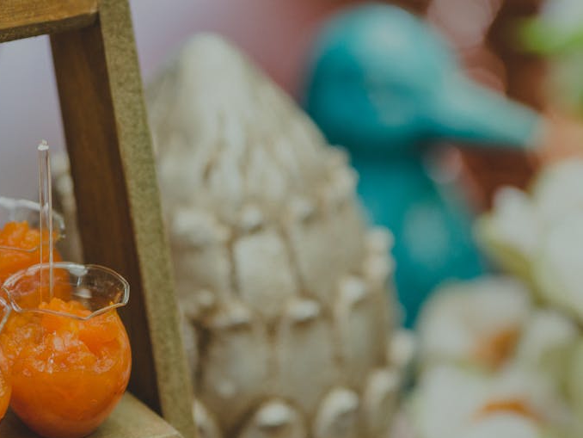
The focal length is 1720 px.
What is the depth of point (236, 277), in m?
0.70
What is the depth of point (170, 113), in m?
0.73
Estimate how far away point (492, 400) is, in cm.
80.1
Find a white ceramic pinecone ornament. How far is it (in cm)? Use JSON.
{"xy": [275, 305], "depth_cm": 70.6}
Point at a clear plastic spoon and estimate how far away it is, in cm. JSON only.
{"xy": [46, 212], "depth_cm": 54.7}
